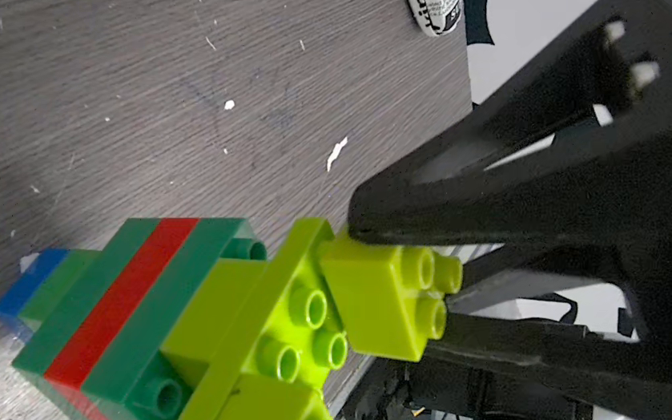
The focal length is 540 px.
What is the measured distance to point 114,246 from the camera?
0.17m

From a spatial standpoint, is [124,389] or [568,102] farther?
[568,102]

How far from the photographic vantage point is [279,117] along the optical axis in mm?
332

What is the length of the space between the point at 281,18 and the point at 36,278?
21.3 cm

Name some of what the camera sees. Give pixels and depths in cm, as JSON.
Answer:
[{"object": "toy blocks", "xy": [129, 325], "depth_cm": 13.9}]

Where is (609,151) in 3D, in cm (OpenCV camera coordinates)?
(4.4, -0.8, 10.0)

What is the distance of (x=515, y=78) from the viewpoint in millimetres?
143

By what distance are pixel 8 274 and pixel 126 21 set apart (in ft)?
0.38

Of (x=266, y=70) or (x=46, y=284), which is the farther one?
(x=266, y=70)

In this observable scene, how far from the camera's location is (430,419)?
1.688ft

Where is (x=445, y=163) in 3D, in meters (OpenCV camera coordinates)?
(0.025, -0.009, 0.137)

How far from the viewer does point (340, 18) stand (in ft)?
1.29

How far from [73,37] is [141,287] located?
11.8 cm

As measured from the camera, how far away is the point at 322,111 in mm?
373

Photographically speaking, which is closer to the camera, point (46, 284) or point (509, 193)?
point (509, 193)

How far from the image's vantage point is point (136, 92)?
0.24m

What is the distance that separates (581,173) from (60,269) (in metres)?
0.16

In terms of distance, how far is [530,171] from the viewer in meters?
0.11
